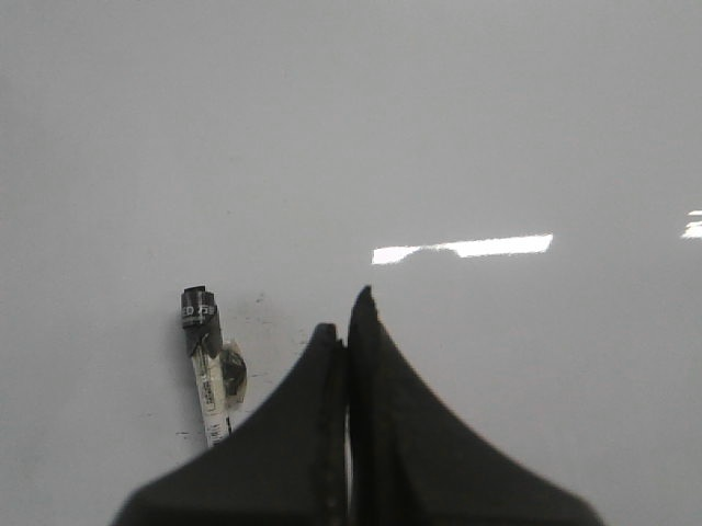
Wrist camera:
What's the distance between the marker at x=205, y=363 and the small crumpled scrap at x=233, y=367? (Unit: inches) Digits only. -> 0.8
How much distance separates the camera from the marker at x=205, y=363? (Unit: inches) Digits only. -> 12.7
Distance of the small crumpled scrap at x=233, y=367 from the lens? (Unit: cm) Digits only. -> 33.4
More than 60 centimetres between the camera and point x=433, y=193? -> No.
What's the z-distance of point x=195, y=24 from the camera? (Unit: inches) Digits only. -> 14.4
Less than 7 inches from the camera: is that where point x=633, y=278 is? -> No.
